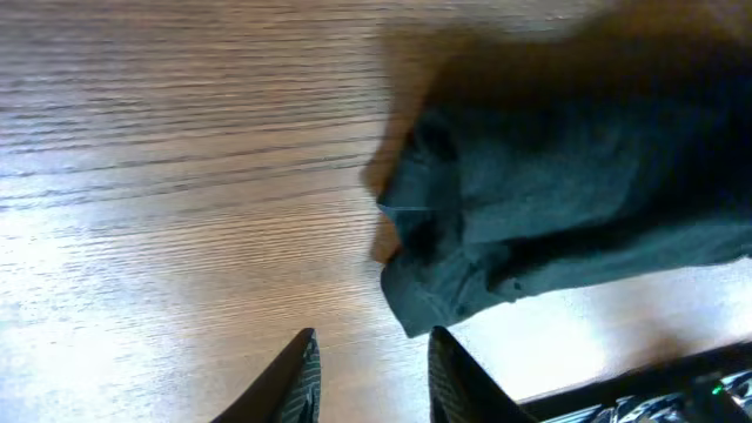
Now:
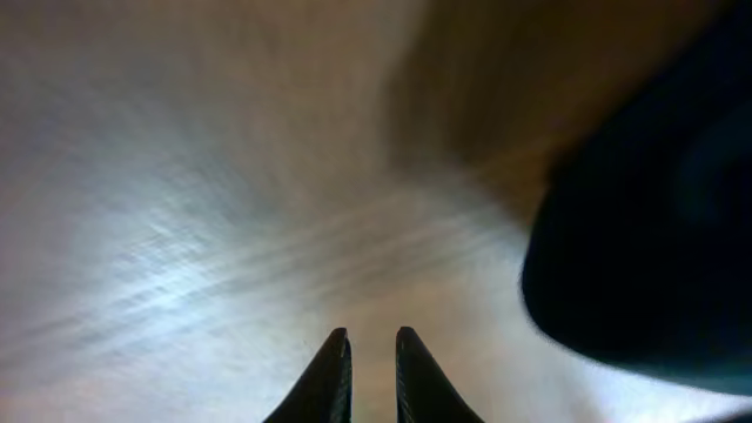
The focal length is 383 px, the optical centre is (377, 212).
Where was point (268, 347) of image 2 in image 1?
[330, 237]
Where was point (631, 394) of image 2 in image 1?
[548, 349]
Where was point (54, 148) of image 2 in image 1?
out of view
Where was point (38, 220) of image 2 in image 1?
[223, 27]
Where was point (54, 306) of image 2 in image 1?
[168, 134]
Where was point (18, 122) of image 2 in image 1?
out of view
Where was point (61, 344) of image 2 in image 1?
[141, 185]
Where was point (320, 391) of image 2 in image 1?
on the gripper
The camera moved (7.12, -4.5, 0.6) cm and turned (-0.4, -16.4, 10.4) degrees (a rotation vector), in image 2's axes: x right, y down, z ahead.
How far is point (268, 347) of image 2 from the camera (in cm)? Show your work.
Match in image 1: (330, 237)
Lens distortion: small
Without the rotation = (330, 237) rotated by (0.4, 16.4, -10.4) degrees = (445, 233)
Shift in x = 445 − 268 = 177 px
Pixels from centre = 445 − 377 = 68 px
Depth = (focal length × move right − pixels from centre × move ahead) / shift = (383 × 7.12 − 68 × 0.6) / 177 = (2726.96 − 40.8) / 177 = 2686.16 / 177 = 15.2 cm
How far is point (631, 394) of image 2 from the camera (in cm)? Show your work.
Match in image 1: (548, 349)
Lens distortion: small
Without the rotation = (548, 349) rotated by (0.4, 16.4, -10.4) degrees = (731, 323)
Shift in x = 731 − 631 = 100 px
Pixels from centre = 731 − 377 = 354 px
Depth = (focal length × move right − pixels from centre × move ahead) / shift = (383 × 7.12 − 354 × 0.6) / 100 = (2726.96 − 212.4) / 100 = 2514.56 / 100 = 25.1 cm
